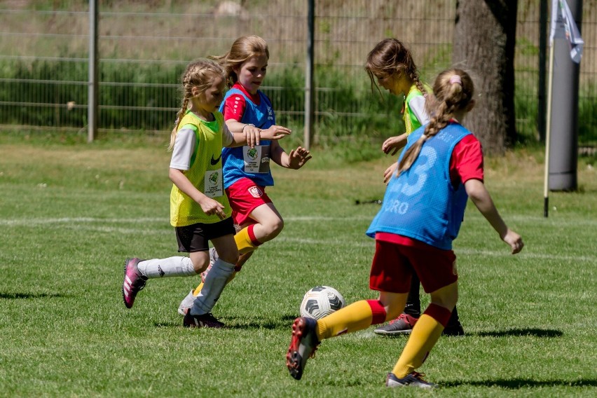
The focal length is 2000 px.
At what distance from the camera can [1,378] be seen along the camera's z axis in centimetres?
912

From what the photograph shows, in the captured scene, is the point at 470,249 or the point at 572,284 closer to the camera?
the point at 572,284

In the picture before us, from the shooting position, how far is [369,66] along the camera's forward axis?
11.7 metres

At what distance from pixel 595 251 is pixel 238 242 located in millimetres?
6802

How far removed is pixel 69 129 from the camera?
119ft

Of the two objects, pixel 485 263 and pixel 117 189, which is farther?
pixel 117 189

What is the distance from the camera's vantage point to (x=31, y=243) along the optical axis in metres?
18.1

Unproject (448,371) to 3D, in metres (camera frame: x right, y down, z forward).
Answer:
(0.73, 0.84, 9.76)

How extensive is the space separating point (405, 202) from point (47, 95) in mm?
28162

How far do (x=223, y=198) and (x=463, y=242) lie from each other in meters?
7.99

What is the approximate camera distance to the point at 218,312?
12875 mm

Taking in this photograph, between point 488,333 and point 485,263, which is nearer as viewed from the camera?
point 488,333

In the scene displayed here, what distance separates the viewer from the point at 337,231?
20.8 m

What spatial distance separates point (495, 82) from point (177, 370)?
22.0 m

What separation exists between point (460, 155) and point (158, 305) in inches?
186

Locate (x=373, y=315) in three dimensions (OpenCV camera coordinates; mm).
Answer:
(343, 532, 9117)

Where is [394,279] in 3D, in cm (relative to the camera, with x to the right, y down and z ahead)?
(43, 36, 907)

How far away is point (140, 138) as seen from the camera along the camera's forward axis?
118 ft

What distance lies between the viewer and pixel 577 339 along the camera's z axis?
37.4ft

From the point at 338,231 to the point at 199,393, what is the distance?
12.1 meters

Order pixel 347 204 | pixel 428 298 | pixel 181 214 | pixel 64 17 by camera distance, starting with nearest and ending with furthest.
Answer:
pixel 181 214
pixel 428 298
pixel 347 204
pixel 64 17

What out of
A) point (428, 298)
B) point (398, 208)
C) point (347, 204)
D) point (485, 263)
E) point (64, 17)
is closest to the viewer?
point (398, 208)

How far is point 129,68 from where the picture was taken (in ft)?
118
